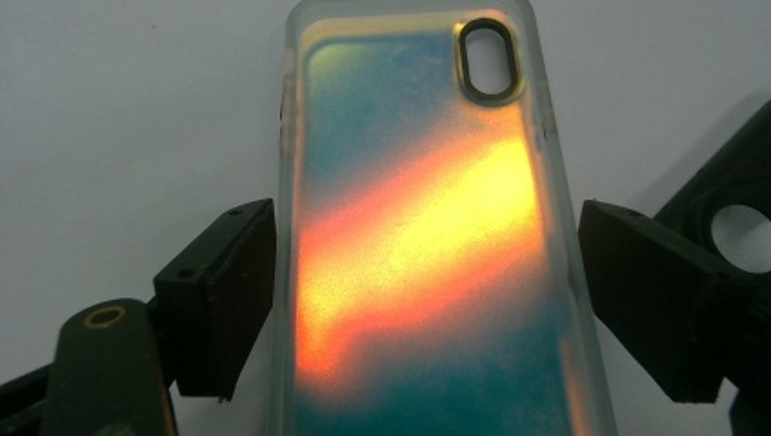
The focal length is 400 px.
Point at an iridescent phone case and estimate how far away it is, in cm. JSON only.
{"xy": [428, 255], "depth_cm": 8.8}
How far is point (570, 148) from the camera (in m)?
0.118
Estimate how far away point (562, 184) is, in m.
0.092
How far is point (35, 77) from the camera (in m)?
0.128
